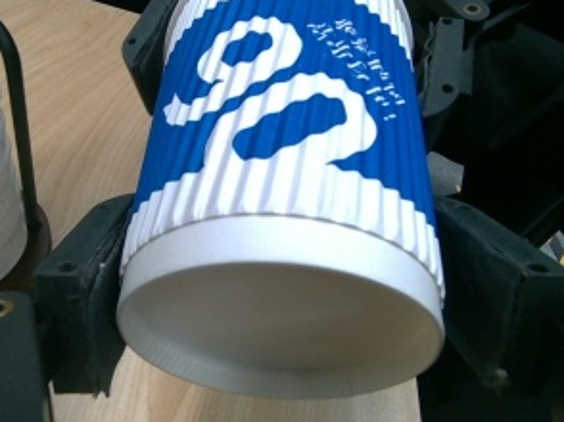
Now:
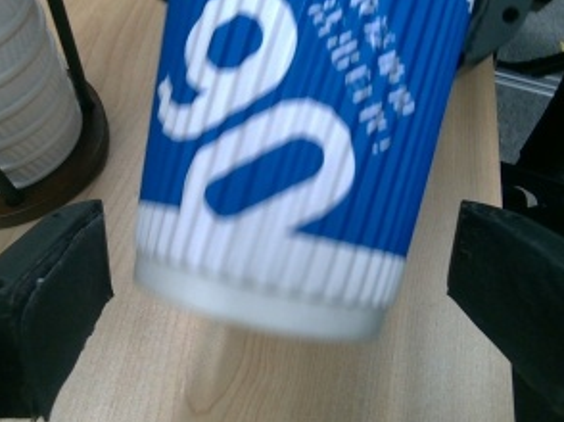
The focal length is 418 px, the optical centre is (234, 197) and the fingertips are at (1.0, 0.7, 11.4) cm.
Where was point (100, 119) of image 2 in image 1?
[45, 239]
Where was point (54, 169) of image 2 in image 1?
out of view
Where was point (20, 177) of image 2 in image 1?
out of view
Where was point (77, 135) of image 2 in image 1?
[20, 254]
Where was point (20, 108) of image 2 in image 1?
out of view
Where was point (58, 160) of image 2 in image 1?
out of view
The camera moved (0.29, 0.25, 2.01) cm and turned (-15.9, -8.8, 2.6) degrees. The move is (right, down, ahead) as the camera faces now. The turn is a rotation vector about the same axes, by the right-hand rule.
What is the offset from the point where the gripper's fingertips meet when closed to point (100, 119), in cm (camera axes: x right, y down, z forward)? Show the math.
In image 1: (45, 239)
Lens distortion: small
With the camera's turn undone = (45, 239) rotated by (15.9, 8.8, -2.6) degrees = (116, 130)
Shift in x = 116 − 100 = 16 px
Pixels from centre = 116 − 234 = -118 px
Depth = (focal length × move right − pixels from centre × move ahead) ÷ shift = (418 × 0.29 − (-118) × 2.01) ÷ 16 = (121.22 − (-237.18)) ÷ 16 = 358.4 ÷ 16 = 22.4 cm
Right of the camera = (x − centre x) × depth ÷ focal length = (100 − 234) × 22.4 ÷ 418 = -7.2 cm
Down from the camera = (y − centre y) × depth ÷ focal length = (119 − 197) × 22.4 ÷ 418 = -4.2 cm
Offset = (right, down, depth) − fingertips = (-7.2, -4.2, 22.4) − (1.0, 0.7, 11.4) = (-8.2, -4.9, 11.0) cm
Between the fingers? no
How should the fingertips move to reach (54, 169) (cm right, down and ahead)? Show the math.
In image 1: out of view, so can't triangulate
Depth ≈ 20.7 cm
Right of the camera = (x − centre x) × depth ÷ focal length = (54 − 234) × 20.7 ÷ 418 = -8.9 cm
Down from the camera = (y − centre y) × depth ÷ focal length = (169 − 197) × 20.7 ÷ 418 = -1.4 cm
Offset = (right, down, depth) − fingertips = (-8.9, -1.4, 20.7) − (1.0, 0.7, 11.4) = (-9.9, -2.1, 9.3) cm
Between the fingers? no
